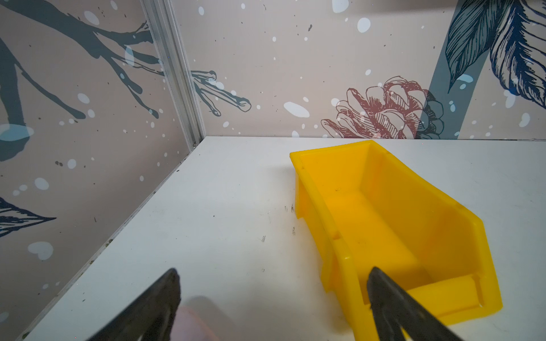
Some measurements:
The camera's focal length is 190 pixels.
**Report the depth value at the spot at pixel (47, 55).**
~23.8 cm

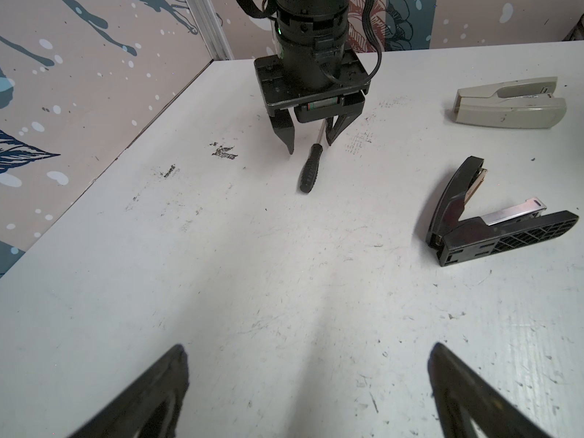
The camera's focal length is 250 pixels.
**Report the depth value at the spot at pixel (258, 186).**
~33.2 cm

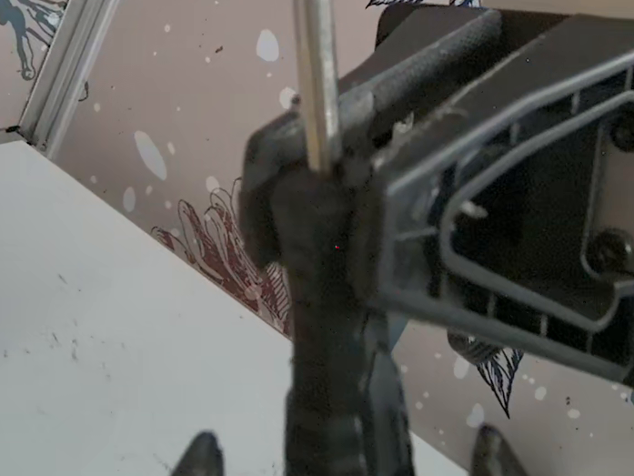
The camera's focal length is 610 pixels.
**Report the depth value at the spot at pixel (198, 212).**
~77.0 cm

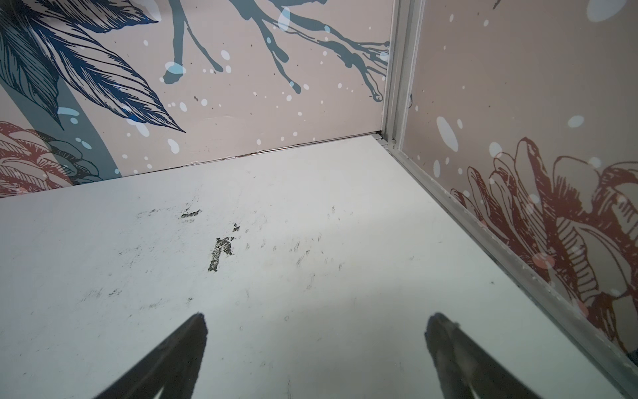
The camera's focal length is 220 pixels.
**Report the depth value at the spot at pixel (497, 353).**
~17.1 cm

